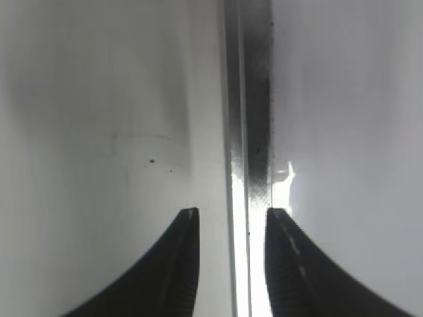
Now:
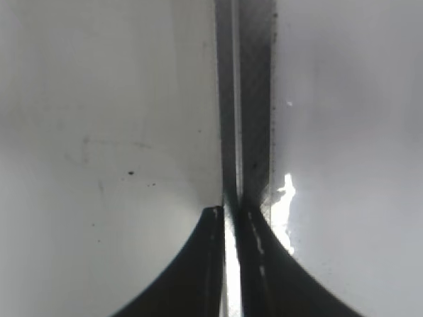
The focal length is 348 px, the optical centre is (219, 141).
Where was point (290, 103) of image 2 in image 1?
[286, 98]
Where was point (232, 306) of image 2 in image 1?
[238, 281]
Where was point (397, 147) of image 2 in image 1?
[376, 136]
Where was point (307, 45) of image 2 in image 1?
[299, 51]
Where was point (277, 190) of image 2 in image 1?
[278, 172]
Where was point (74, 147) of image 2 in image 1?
[103, 139]
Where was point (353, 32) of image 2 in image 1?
[335, 39]
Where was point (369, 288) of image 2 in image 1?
[358, 263]
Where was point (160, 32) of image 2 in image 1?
[178, 41]
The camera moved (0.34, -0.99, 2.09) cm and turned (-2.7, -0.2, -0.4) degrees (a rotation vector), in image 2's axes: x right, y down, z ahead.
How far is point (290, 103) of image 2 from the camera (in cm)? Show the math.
Same point in image 1: (286, 98)
Lens distortion: small
Without the rotation = (286, 98) rotated by (2.7, 0.2, 0.4) degrees = (288, 82)
Parallax in y = 82 - 103 = -21 px
Pixels from centre = 82 - 141 = -59 px
Depth = (focal length * move down - pixels from centre * move ahead) / parallax = (348 * (-0.99) - (-59) * 2.09) / (-21) = (-344.52 - (-123.31)) / (-21) = -221.21 / (-21) = 10.5 cm
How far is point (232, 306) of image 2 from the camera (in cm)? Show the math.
Same point in image 1: (238, 281)
Lens distortion: small
Without the rotation = (238, 281) rotated by (2.7, 0.2, 0.4) degrees = (238, 262)
Parallax in y = 262 - 306 = -44 px
Pixels from centre = 262 - 141 = 121 px
Depth = (focal length * move down - pixels from centre * move ahead) / parallax = (348 * (-0.99) - 121 * 2.09) / (-44) = (-344.52 - 252.89) / (-44) = -597.41 / (-44) = 13.6 cm
